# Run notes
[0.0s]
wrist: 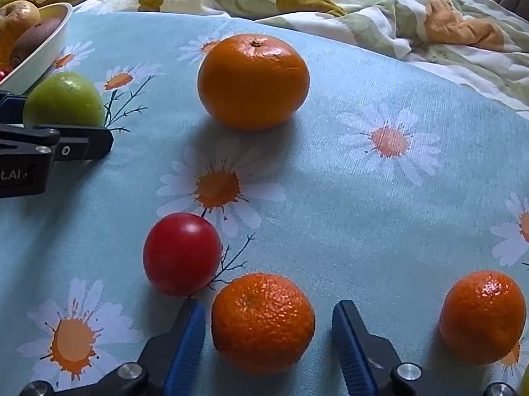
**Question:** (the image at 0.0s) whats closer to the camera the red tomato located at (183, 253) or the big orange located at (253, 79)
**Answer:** The red tomato.

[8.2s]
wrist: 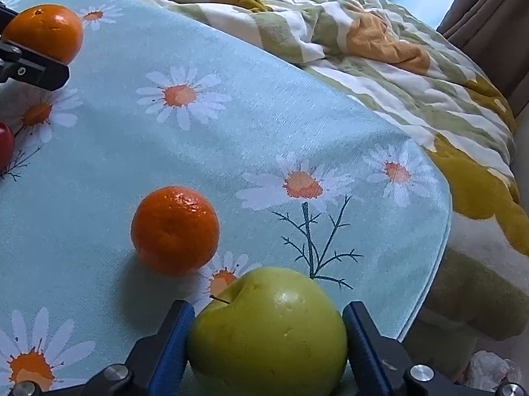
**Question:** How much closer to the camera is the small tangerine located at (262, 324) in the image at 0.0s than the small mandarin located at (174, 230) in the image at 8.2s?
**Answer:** 2.5 cm.

